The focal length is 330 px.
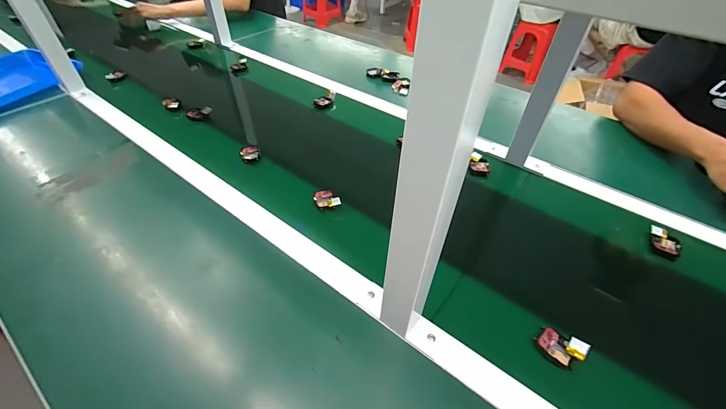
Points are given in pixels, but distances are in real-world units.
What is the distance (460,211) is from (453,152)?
86.1cm

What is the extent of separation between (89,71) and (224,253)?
0.622 meters

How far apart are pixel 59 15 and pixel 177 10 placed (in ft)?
4.928

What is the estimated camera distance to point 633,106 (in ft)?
2.423

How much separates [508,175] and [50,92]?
113.5 centimetres

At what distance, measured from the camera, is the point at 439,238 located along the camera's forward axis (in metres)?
0.323

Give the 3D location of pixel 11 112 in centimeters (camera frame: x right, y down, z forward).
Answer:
(-81.3, -21.2, 76.7)

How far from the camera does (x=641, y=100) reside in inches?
28.39

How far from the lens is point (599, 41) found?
226.6 cm

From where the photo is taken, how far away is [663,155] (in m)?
0.717

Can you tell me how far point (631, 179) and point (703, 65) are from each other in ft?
0.915

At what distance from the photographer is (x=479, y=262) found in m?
0.882

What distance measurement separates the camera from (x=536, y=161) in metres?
0.663

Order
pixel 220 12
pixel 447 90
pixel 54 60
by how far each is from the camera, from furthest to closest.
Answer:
pixel 220 12 > pixel 54 60 > pixel 447 90

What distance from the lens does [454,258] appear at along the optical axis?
106.2cm

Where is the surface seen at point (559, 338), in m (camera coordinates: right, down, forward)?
(0.246, 0.167, 0.416)

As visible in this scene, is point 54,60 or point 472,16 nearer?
point 472,16

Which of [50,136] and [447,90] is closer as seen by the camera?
[447,90]

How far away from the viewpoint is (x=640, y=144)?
748 mm

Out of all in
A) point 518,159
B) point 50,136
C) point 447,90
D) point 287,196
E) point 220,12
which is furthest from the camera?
point 220,12

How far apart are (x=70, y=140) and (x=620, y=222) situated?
4.145 ft

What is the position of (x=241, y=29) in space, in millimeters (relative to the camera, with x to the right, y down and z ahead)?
(-506, -727, 1378)
